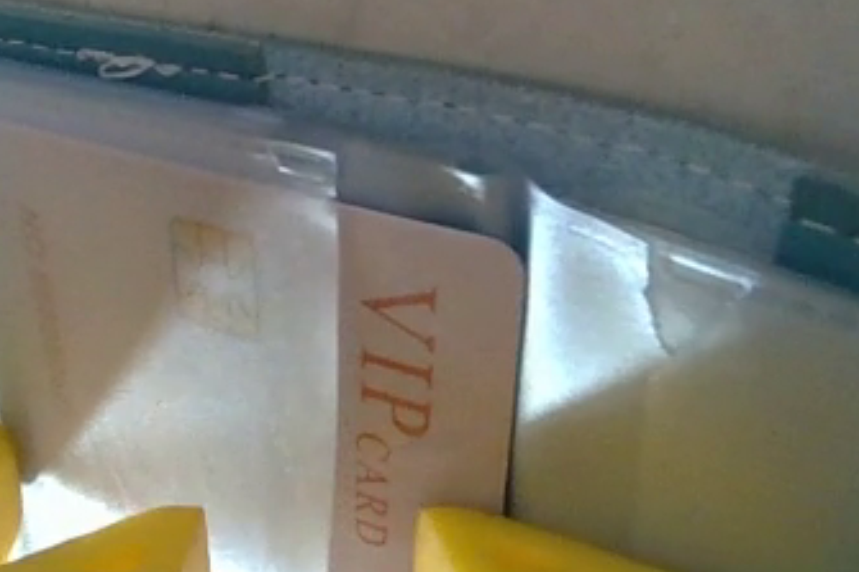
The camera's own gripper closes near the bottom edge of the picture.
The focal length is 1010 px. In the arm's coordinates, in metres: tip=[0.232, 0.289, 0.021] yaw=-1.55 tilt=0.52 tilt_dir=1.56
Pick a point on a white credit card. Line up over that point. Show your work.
White credit card: at (426, 357)
Where the gripper would land: (335, 529)
Error right in the picture ≈ 0.008 m
Error up in the picture ≈ 0.024 m
Picture right, in the arm's axes = (cos(yaw), sin(yaw)) = (cos(-1.55), sin(-1.55)) = (0.021, -1.000)
Picture up, in the arm's axes = (-sin(yaw), cos(yaw)) = (1.000, 0.021)
Move = error right × picture right + error up × picture up = 0.008 × (0.021, -1.000) + 0.024 × (1.000, 0.021) = (0.024, -0.007) m
Target = tip + move = (0.232, 0.289) + (0.024, -0.007) = (0.256, 0.282) m
Distance to move = √(0.024² + (-0.007)²) = 0.025 m
Already lined up (within 0.02 m)? 0.025 ≥ 0.02, so no
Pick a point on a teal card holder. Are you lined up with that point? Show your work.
Teal card holder: at (516, 109)
Where the gripper would land: (335, 529)
Error right in the picture ≈ 0.013 m
Error up in the picture ≈ 0.045 m
Picture right, in the arm's axes = (cos(yaw), sin(yaw)) = (cos(-1.55), sin(-1.55)) = (0.021, -1.000)
Picture up, in the arm's axes = (-sin(yaw), cos(yaw)) = (1.000, 0.021)
Move = error right × picture right + error up × picture up = 0.013 × (0.021, -1.000) + 0.045 × (1.000, 0.021) = (0.045, -0.012) m
Target = tip + move = (0.232, 0.289) + (0.045, -0.012) = (0.277, 0.277) m
Distance to move = √(0.045² + (-0.012)²) = 0.047 m
Lined up (within 0.02 m)? 0.047 ≥ 0.02, so no
